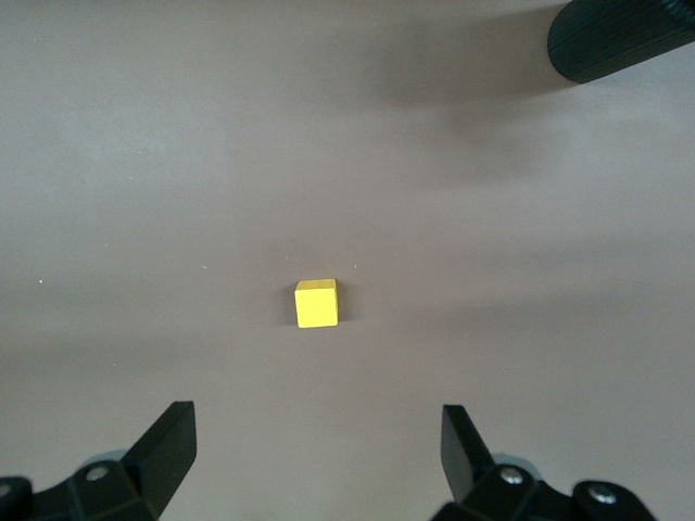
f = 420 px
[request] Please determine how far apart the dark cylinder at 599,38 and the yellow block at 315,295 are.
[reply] ~39.8 centimeters
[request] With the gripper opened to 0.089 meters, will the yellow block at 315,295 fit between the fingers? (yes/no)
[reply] Yes
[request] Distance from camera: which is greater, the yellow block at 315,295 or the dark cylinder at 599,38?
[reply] The yellow block
